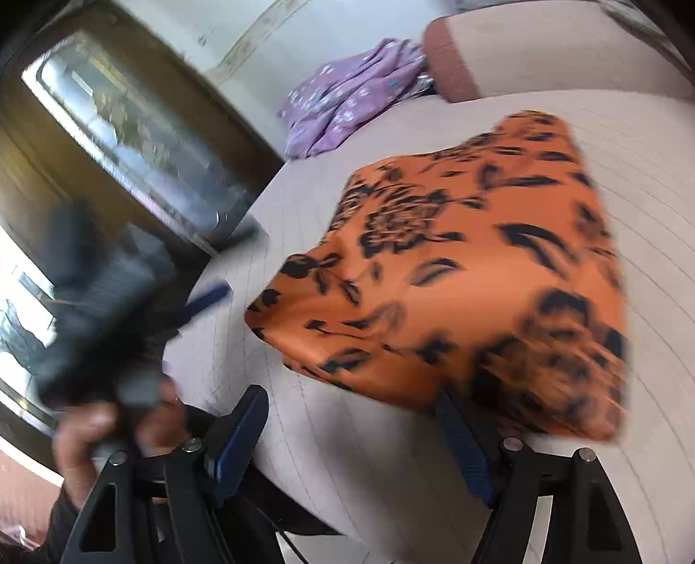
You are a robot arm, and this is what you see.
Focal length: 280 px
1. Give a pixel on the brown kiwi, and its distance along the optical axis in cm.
not found
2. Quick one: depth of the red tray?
can't see any red tray
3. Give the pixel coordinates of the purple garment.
[345, 96]
